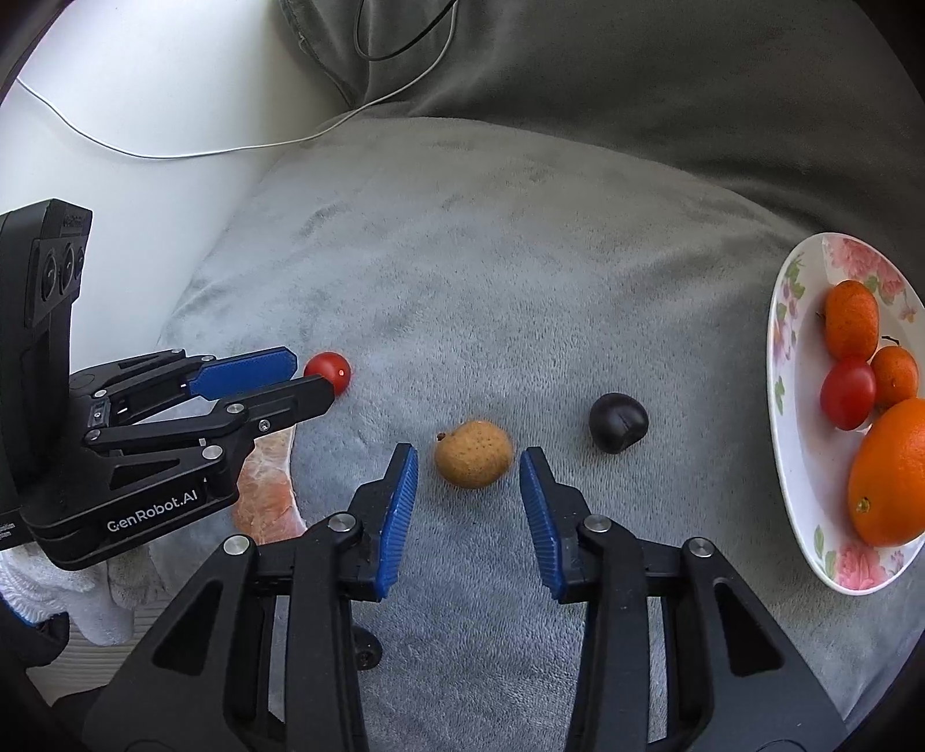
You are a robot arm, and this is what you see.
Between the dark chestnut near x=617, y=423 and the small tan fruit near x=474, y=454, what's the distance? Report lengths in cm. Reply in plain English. The distance is about 5.5 cm.
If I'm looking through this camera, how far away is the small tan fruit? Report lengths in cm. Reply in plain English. Looks like 13.0 cm.
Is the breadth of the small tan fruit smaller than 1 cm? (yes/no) No.
